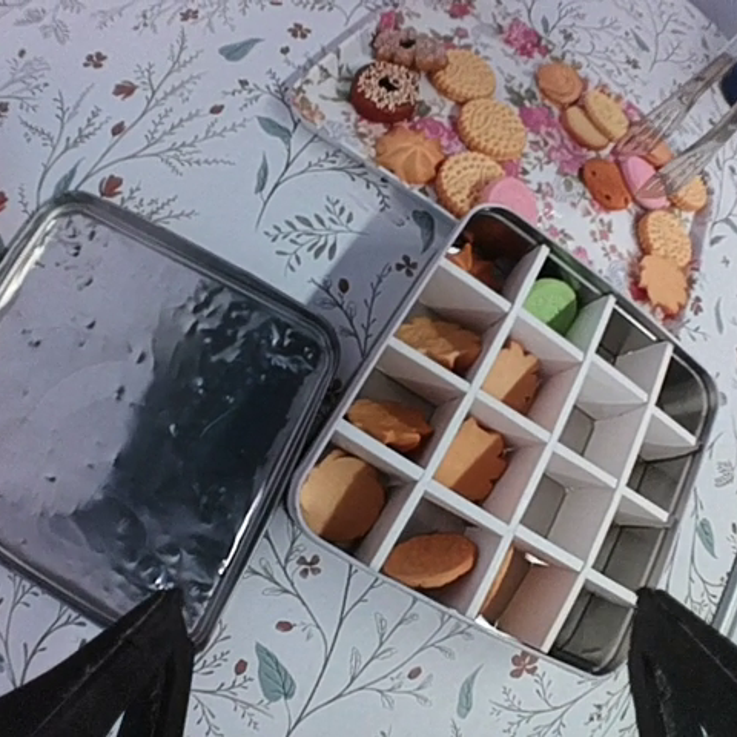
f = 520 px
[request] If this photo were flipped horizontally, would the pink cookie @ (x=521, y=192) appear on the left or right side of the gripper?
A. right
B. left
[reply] B
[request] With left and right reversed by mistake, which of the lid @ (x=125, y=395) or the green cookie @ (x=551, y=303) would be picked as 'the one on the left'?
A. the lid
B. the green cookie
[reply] B
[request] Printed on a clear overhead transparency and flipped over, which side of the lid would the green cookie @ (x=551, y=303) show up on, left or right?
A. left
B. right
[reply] A
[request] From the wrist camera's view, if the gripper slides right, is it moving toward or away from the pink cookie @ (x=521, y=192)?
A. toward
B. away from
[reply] A
